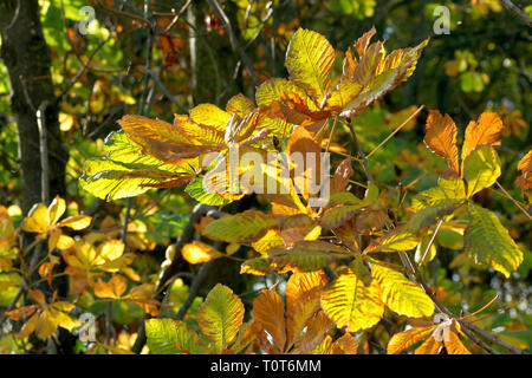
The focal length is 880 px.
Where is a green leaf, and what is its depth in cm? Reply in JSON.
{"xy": [129, 171], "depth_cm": 140.4}
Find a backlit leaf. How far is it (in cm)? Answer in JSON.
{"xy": [307, 255], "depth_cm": 129.0}
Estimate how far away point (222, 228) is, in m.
1.369
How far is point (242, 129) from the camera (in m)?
1.404
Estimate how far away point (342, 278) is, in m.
1.360
